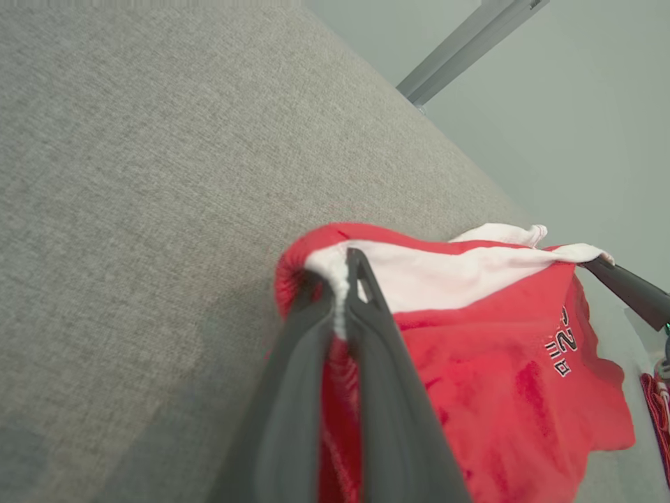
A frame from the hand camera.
At what distance from the camera does the garment at (482, 377) appear?
18.4 centimetres.
Is the distance from the camera to pixel (394, 198) greater than the distance to pixel (224, 42)?
Yes.
please estimate depth for pixel (453, 190)
27.9 centimetres.
Say how far pixel (645, 180) is from the garment at (482, 377).
77.7 centimetres.
Which sits closer to the camera, pixel (645, 180) or pixel (301, 59), in this frame?
Pixel (301, 59).
Give the depth of pixel (290, 69) relative to the camera.
20.8 centimetres.
Can you tell how far pixel (463, 402) is from the camera?
17.2 centimetres.
How long would a straight line from pixel (394, 198) to pixel (453, 190) be?
8.7 centimetres.
